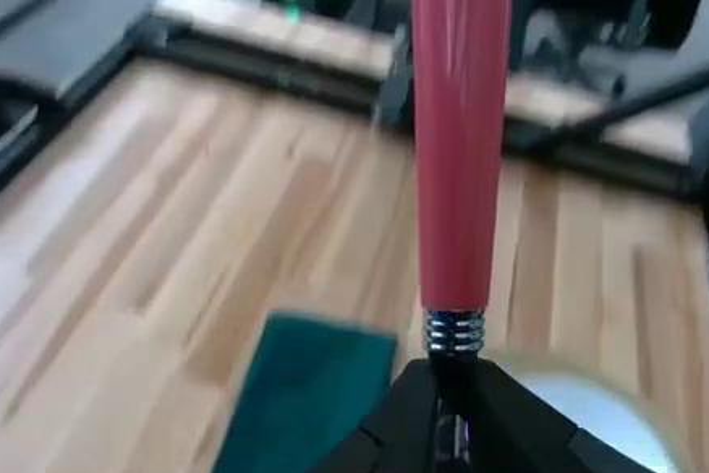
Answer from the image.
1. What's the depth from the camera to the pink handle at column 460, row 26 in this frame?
7.9 cm
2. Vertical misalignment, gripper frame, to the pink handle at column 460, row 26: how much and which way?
up: 6.7 cm
